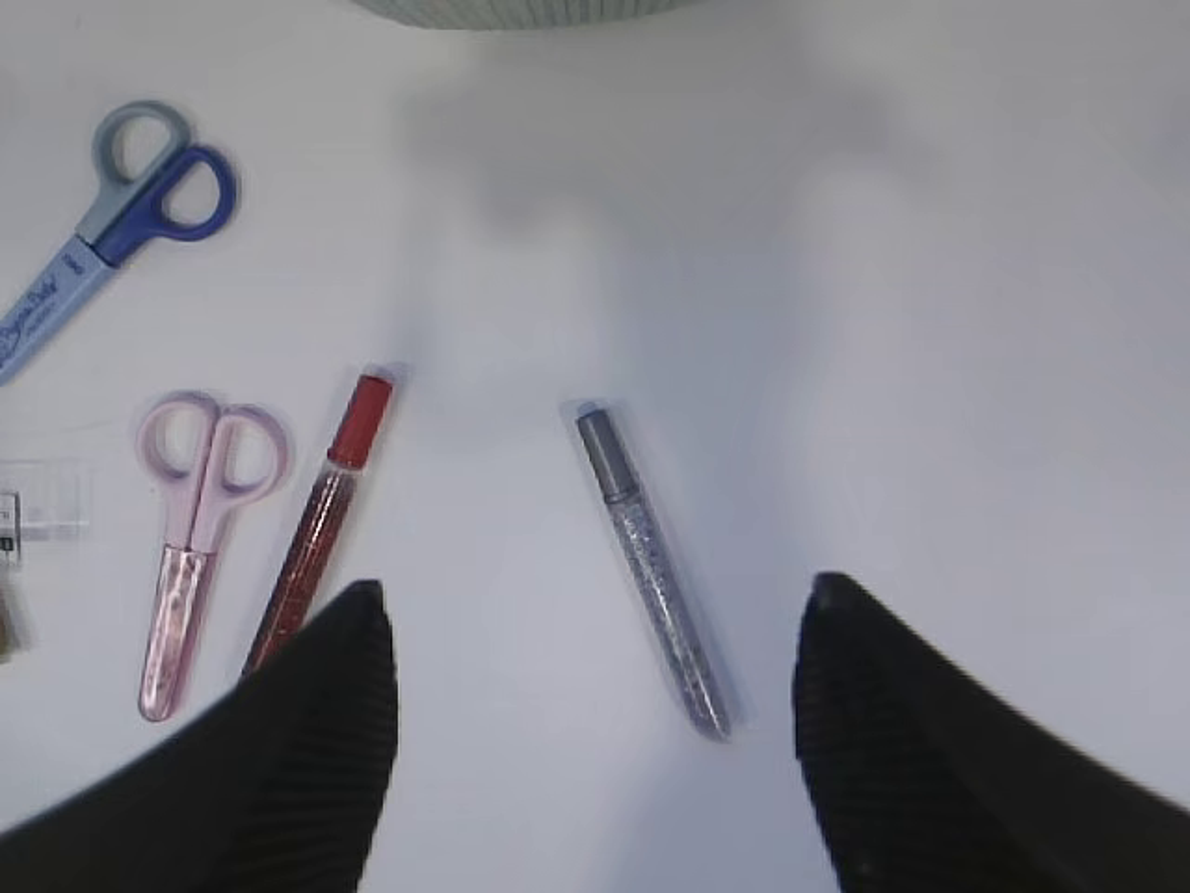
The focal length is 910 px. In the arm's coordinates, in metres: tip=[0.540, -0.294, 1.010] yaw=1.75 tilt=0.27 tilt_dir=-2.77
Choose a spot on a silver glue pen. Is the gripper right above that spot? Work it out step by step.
Silver glue pen: at (649, 566)
Spot straight below the gripper: (607, 385)
Offset right in the image ≈ 0.016 m
Offset up in the image ≈ -0.064 m
Image right, in the arm's axes = (cos(yaw), sin(yaw)) = (cos(1.75), sin(1.75)) = (-0.178, 0.984)
Image up, in the arm's axes = (-sin(yaw), cos(yaw)) = (-0.984, -0.178)
Move = offset right × image right + offset up × image up = 0.016 × (-0.178, 0.984) + (-0.064) × (-0.984, -0.178) = (0.060, 0.027) m
New position = tip + move = (0.540, -0.294) + (0.060, 0.027) = (0.600, -0.267) m
Length of the move = √(0.060² + 0.027²) = 0.066 m
Lined up (within 0.02 m)? 0.066 ≥ 0.02, so no
